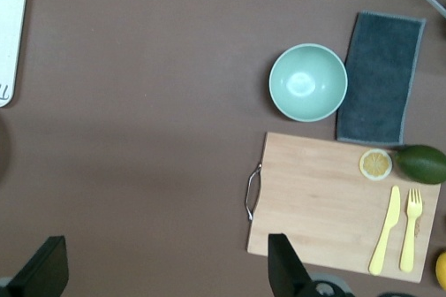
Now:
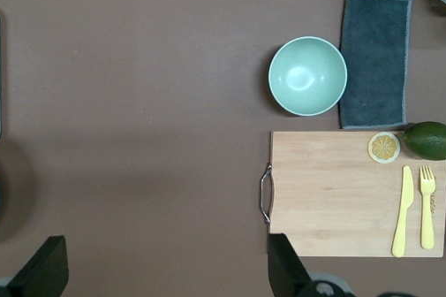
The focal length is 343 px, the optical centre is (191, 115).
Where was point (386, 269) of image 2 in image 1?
[361, 284]
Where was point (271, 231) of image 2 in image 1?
[254, 228]
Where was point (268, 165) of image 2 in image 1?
[259, 164]
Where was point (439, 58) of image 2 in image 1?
[445, 85]
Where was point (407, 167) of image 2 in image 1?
[396, 187]
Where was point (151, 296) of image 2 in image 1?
[129, 271]
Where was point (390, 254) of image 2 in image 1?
[367, 270]
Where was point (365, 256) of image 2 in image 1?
[341, 268]
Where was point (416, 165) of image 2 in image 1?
[405, 187]
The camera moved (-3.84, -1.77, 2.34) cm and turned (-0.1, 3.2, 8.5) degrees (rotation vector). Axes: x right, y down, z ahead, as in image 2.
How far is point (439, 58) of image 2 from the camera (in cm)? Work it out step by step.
Same point in image 1: (445, 85)
Lens distortion: small
Corrected for the turn = (445, 85) rotated by (0.1, -3.2, -8.5) degrees = (410, 51)
Shift in x = 410 - 439 = -29 px
Pixels from centre = 410 - 191 = 219 px
Depth = (focal length · move right - pixels from centre · move ahead) / shift = (343 · (-3.84) - 219 · 2.34) / (-29) = (-1317.12 - 512.46) / (-29) = -1829.58 / (-29) = 63.1 cm
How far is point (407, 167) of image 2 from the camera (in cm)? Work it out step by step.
Same point in image 1: (396, 187)
Lens distortion: small
Corrected for the turn = (396, 187) rotated by (0.1, -3.2, -8.5) degrees = (379, 155)
Shift in x = 379 - 407 = -28 px
Pixels from centre = 379 - 191 = 188 px
Depth = (focal length · move right - pixels from centre · move ahead) / shift = (343 · (-3.84) - 188 · 2.34) / (-28) = (-1317.12 - 439.92) / (-28) = -1757.04 / (-28) = 62.8 cm
